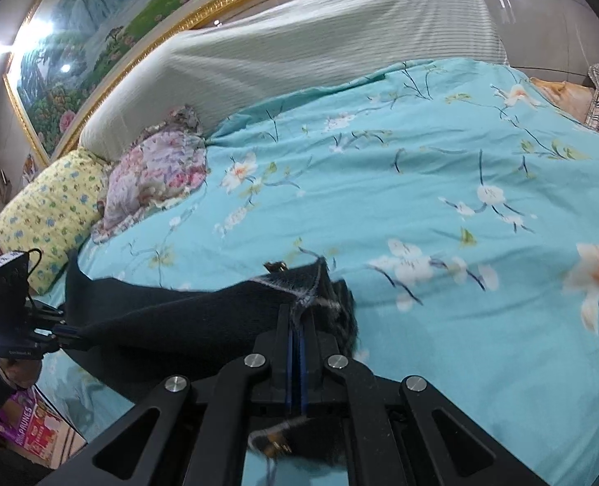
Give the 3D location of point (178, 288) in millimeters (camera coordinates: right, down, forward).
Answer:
(-149, 56, 287)

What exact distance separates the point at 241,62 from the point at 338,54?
0.776ft

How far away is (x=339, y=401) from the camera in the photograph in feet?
0.209

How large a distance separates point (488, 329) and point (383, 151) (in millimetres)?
237

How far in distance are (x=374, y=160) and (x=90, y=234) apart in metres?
0.888

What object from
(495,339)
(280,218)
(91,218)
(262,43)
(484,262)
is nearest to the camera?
(495,339)

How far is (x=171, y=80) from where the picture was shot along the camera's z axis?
0.516 metres

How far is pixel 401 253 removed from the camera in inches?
6.95

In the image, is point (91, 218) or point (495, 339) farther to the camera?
point (91, 218)

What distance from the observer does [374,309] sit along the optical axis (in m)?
0.152

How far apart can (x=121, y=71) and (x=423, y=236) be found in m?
1.168

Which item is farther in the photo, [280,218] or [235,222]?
[235,222]

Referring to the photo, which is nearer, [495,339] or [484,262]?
[495,339]

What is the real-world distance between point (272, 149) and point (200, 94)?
320mm

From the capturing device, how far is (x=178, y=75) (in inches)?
20.01

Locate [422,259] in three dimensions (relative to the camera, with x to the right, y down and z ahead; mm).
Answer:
(81, 11, 154)

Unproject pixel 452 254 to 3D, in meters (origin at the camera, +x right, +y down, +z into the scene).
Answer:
(0.100, 0.008, 0.144)

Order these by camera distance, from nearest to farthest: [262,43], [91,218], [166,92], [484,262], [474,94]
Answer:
[484,262] → [474,94] → [262,43] → [166,92] → [91,218]

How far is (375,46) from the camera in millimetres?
448

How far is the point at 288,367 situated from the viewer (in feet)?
0.249

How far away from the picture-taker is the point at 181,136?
0.594 m

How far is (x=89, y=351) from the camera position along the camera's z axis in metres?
0.194

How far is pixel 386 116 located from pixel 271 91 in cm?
30.9
